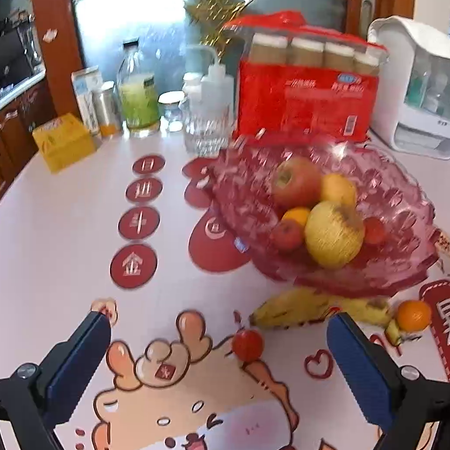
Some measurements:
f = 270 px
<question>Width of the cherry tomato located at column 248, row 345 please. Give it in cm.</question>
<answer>2.7 centimetres</answer>
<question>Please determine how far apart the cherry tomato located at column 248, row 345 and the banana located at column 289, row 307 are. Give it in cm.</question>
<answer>4.9 centimetres</answer>
